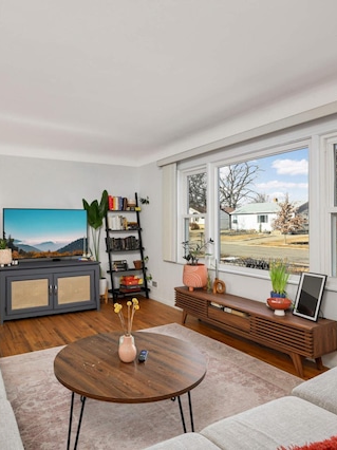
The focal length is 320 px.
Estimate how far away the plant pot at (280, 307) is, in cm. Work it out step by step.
Edges: (266, 303), (291, 303)
True size ≈ 23.2 cm
Apparent size = 291 - 266 = 25 px
Depth = focal length × true size / apparent size = 320 × 23.2 / 25 = 297.0 cm
